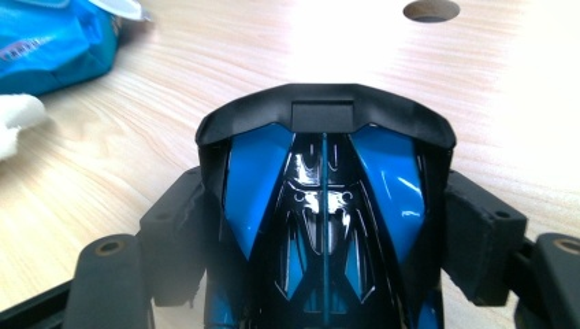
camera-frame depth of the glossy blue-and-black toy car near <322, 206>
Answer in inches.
3.0 inches
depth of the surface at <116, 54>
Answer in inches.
13.0 inches
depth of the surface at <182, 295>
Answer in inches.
2.7 inches
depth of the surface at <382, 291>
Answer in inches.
3.0 inches
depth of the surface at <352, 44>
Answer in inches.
10.3 inches
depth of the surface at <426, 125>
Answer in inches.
2.8 inches
